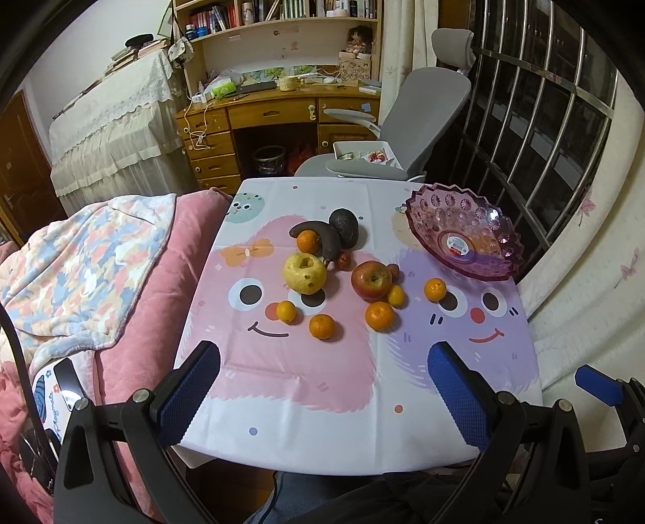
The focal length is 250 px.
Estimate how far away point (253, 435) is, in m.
0.295
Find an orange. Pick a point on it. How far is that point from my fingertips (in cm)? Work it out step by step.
Where the fingertips would meet: pixel (320, 338), depth: about 13.1 cm
Orange: pixel (379, 316), depth: about 36.6 cm
Ahead = object depth - fingertip depth = 36.6 - 13.1 = 23.5 cm
Right of the fingertips: about 8.8 cm
Down from the fingertips: about 3.0 cm
Straight-line distance = sqrt(ahead^2 + right^2 + down^2) = sqrt(23.5^2 + 8.8^2 + 3.0^2) = 25.3 cm
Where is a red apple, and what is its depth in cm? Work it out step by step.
Pixel: (371, 279)
Edge pixels: (351, 285), (393, 277)
Size in pixels = sqrt((393 - 351)^2 + (285 - 277)^2) = 43 px
Physical size: about 6.9 cm
Distance from the camera = focal length * physical size / size in pixels = 250 * 6.9 / 43 = 40.1 cm
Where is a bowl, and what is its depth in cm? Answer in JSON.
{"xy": [463, 229], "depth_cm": 51.2}
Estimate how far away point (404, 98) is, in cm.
78.2
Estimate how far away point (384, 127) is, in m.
0.928
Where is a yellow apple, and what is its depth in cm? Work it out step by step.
Pixel: (304, 273)
Edge pixels: (285, 261), (324, 285)
Size in pixels = sqrt((324 - 285)^2 + (285 - 261)^2) = 46 px
Physical size: about 7.4 cm
Distance from the camera = focal length * physical size / size in pixels = 250 * 7.4 / 46 = 40.2 cm
